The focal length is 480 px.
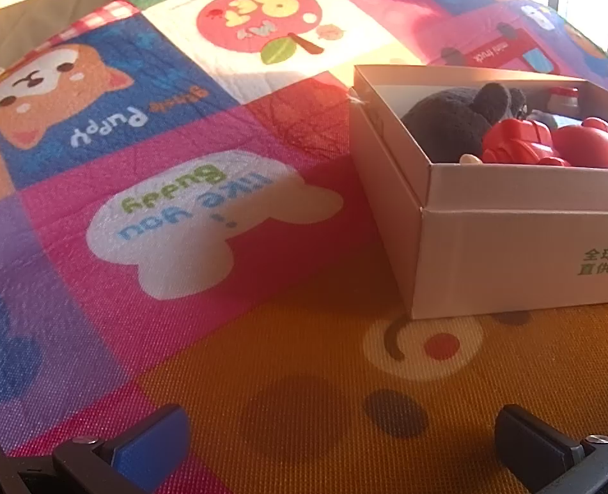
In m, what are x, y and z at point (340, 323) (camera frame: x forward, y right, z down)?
(0.195, 0.015, 0.031)

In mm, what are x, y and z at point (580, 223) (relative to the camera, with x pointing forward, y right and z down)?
(169, 109, -12)

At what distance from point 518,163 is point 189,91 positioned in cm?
29.9

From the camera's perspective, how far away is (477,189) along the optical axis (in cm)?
16.2

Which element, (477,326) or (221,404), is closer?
(221,404)

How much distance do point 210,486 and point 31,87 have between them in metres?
0.376

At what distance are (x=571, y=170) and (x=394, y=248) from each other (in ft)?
0.285

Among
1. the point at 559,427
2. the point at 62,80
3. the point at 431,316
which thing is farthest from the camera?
the point at 62,80

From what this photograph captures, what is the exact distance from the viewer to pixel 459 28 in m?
0.488

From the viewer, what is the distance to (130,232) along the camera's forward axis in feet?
0.885

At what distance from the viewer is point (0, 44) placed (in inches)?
37.64

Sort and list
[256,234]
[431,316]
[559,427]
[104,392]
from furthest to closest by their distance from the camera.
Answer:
[256,234], [431,316], [104,392], [559,427]

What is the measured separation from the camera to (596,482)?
0.218 ft

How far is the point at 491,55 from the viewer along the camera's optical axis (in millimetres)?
479

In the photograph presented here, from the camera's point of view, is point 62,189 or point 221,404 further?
point 62,189

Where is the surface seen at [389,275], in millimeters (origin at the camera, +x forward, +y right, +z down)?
(221, 40, 13)

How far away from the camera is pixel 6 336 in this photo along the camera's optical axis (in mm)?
196

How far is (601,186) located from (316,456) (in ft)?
0.484

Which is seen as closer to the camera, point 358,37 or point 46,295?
point 46,295

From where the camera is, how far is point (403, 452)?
14.0 centimetres

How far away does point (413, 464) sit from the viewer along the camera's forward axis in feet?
0.446

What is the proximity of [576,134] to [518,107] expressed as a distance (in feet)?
0.261

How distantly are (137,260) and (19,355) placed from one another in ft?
0.269
